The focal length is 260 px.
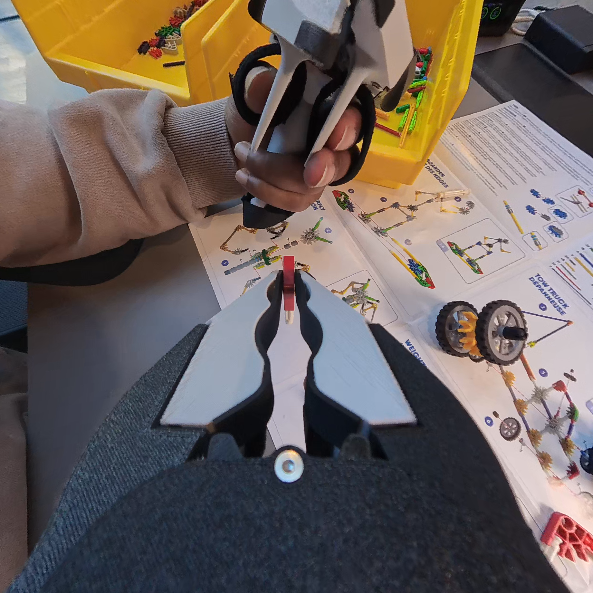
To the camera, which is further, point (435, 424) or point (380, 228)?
point (380, 228)

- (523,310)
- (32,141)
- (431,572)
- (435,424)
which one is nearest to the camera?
(431,572)

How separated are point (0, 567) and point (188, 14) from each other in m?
0.637

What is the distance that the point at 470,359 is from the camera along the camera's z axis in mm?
216

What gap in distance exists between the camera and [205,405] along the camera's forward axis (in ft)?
0.218

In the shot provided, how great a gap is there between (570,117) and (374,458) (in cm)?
48.8

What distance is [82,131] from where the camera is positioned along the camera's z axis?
7.36 inches

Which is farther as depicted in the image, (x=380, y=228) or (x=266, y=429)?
(x=380, y=228)

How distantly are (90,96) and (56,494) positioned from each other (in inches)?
11.42

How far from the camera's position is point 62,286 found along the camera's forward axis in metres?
0.243

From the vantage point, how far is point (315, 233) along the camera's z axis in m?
0.264

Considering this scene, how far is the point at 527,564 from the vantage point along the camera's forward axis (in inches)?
1.70

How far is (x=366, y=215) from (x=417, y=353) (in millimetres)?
145

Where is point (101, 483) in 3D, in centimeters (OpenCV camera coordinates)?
(-3.9, 3.8, 5.1)

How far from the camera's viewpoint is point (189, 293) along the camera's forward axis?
9.46 inches

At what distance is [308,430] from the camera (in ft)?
0.645

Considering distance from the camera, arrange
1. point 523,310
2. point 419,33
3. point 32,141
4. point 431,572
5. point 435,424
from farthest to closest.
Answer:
point 419,33 → point 523,310 → point 32,141 → point 435,424 → point 431,572

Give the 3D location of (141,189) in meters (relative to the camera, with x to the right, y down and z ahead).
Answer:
(-0.121, -0.083, 0.201)

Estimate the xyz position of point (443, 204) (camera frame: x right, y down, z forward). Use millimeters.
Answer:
(155, -97, 276)

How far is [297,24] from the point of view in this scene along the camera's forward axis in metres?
0.073

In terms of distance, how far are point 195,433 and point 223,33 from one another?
0.319 m

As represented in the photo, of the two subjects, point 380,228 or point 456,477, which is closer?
point 456,477

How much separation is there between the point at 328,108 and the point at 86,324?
25.5 centimetres
